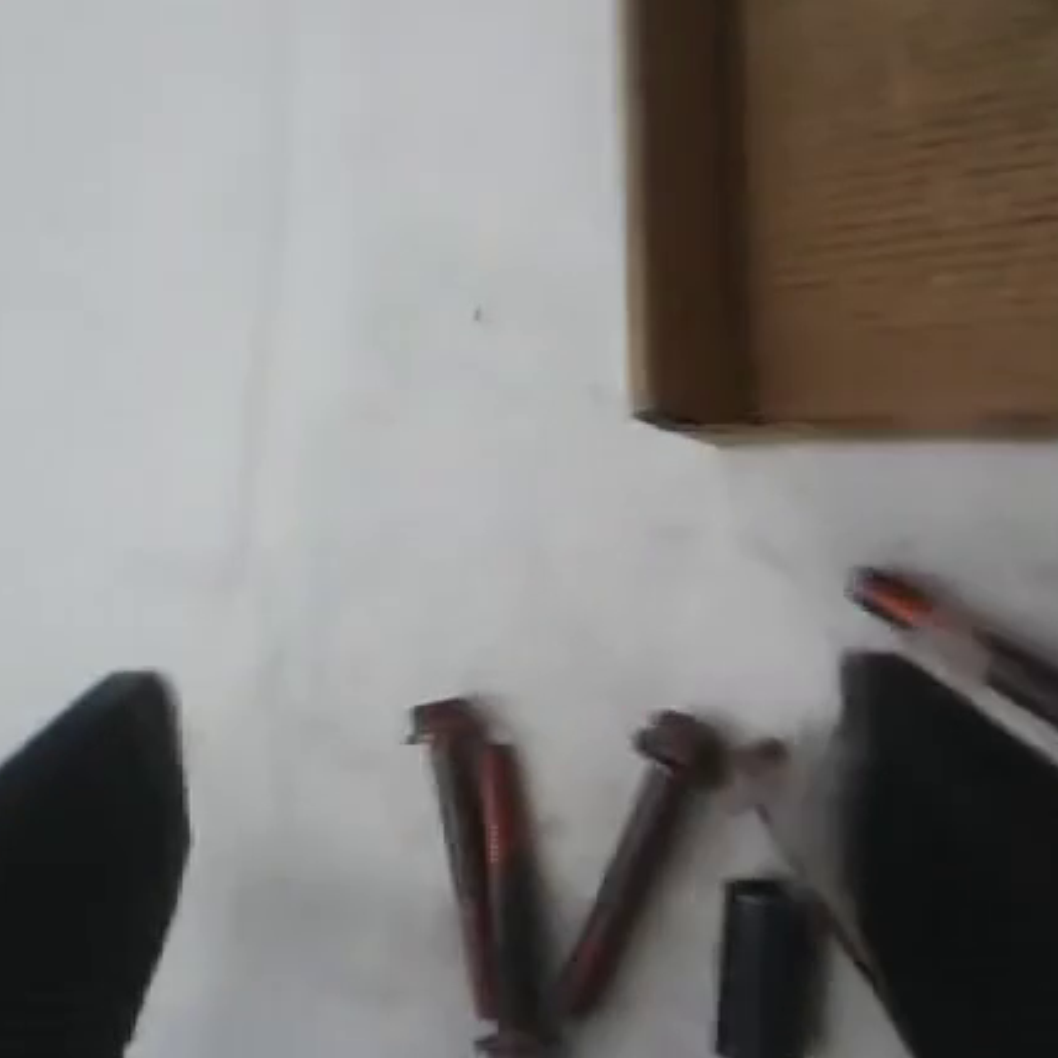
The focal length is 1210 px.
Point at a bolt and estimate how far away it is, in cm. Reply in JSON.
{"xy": [681, 750], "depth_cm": 26.9}
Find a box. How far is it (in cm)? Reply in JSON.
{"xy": [960, 122], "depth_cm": 27.6}
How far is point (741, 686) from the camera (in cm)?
26.8
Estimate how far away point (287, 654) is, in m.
0.32
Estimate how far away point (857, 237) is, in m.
0.28
